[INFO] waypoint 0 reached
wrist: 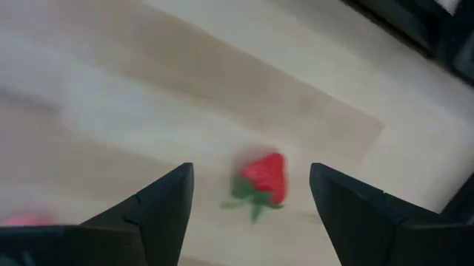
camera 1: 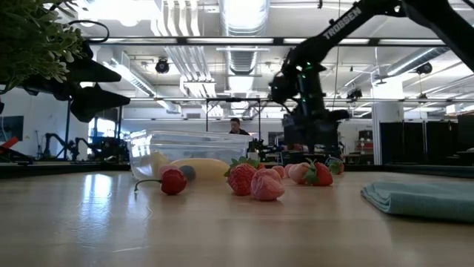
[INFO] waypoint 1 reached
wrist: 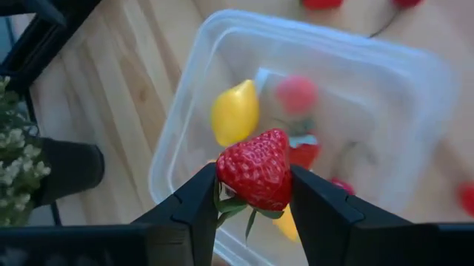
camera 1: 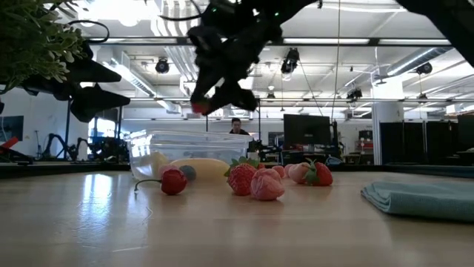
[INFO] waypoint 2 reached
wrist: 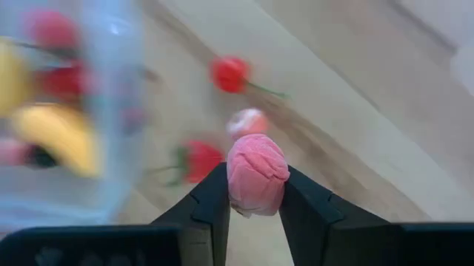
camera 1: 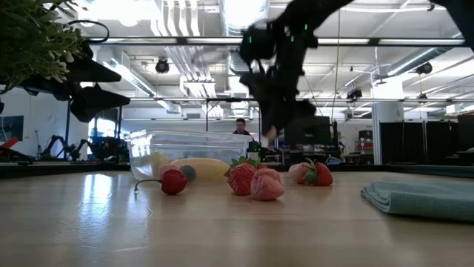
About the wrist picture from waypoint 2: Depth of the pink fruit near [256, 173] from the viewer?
8.7cm.
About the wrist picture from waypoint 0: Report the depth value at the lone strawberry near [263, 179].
15.8cm.
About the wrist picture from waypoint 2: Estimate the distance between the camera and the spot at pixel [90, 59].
19.9cm.
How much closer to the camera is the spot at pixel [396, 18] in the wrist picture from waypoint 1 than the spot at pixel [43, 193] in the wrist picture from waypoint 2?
5.0cm.
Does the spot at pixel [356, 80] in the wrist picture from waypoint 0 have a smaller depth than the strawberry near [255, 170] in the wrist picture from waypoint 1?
No.
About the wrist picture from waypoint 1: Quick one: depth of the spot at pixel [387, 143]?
18.5cm.
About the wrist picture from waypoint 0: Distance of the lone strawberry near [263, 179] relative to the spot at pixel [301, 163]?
4.0cm.
